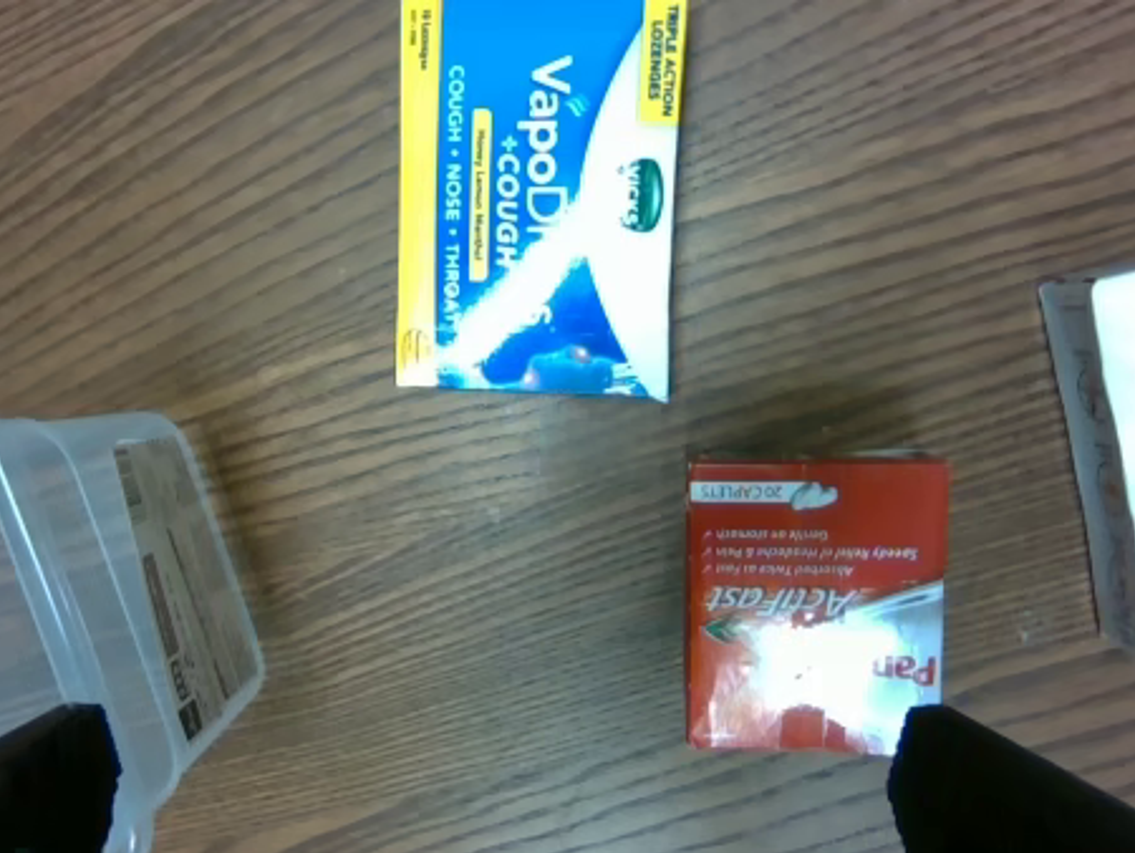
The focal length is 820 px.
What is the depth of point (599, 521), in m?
0.272
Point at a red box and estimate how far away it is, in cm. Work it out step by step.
Pixel: (815, 531)
Edges: (814, 747), (819, 462)
Size in pixels = sqrt((819 - 814)**2 + (747 - 462)**2) = 285 px
Actual size ~ 8.3 cm
Depth = focal length * actual size / size in pixels = 820 * 8.3 / 285 = 23.9 cm
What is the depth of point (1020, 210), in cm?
23.4
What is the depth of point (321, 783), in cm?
30.7
